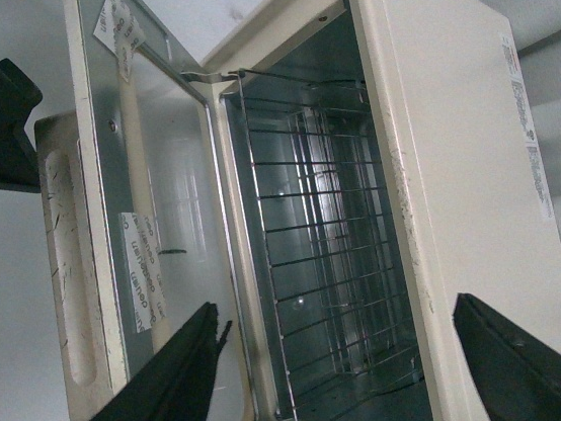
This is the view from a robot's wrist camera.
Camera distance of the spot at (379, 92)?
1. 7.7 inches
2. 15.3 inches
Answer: 1. 7.7 inches
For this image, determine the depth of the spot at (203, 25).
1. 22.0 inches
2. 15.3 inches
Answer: 2. 15.3 inches
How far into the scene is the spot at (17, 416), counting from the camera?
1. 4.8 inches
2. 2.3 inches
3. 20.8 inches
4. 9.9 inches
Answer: 4. 9.9 inches
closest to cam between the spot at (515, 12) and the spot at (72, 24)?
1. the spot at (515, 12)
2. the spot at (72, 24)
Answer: 2. the spot at (72, 24)
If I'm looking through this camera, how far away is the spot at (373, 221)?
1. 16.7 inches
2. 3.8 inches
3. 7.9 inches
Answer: 1. 16.7 inches
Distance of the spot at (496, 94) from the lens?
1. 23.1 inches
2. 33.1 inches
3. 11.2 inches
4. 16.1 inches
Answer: 3. 11.2 inches
